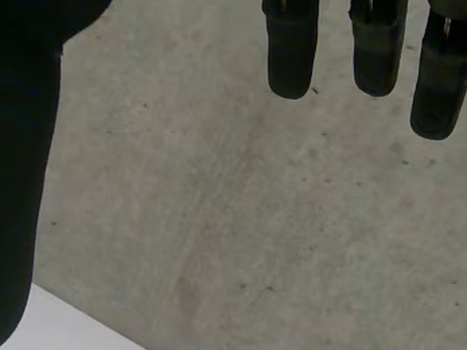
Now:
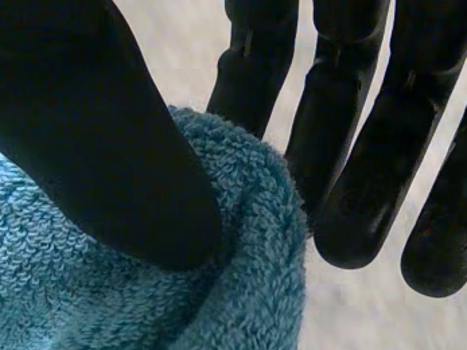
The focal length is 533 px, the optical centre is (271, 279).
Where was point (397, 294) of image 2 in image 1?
[459, 155]
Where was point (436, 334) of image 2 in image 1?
out of view
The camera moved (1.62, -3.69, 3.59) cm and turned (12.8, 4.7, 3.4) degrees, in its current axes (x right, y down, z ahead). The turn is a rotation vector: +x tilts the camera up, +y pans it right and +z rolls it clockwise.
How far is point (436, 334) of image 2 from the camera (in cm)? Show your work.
Same point in image 1: out of view, so can't triangulate
Depth ≈ 63.2 cm
